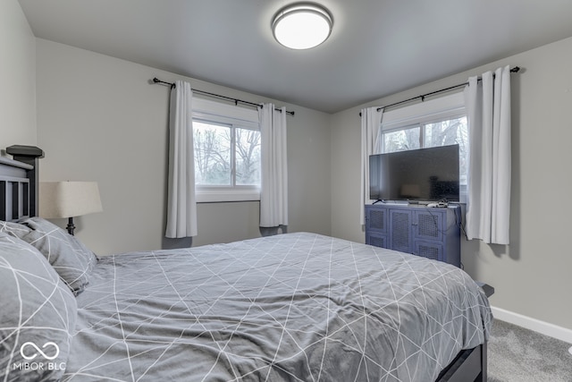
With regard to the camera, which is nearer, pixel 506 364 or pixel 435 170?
pixel 506 364

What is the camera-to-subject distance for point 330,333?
0.85 metres

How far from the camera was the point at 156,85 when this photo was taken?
273cm

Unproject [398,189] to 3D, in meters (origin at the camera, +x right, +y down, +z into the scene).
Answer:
(1.32, -0.02, 3.08)

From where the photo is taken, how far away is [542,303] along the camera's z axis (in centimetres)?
230

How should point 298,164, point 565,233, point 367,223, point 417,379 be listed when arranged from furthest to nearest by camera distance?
point 298,164 > point 367,223 > point 565,233 > point 417,379

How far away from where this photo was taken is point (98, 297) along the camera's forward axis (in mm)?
1058

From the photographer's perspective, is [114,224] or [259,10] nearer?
[259,10]

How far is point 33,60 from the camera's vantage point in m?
2.13

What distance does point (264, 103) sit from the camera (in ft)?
11.5

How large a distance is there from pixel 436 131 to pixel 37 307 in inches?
140

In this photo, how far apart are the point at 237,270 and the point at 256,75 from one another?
2.22 m

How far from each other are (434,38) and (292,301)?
2373mm

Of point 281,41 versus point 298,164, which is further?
point 298,164

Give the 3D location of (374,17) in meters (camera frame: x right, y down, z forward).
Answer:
(0.64, -1.26, 1.90)

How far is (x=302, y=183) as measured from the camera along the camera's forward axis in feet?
12.9

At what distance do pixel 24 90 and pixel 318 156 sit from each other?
3.30 m

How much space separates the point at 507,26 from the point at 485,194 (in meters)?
1.41

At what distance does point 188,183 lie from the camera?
2781 millimetres

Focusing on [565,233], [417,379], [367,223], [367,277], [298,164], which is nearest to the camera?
[417,379]

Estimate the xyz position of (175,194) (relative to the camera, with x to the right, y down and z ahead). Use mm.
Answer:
(-1138, 37, 2689)

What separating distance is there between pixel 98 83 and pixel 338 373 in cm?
297

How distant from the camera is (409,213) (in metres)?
2.83
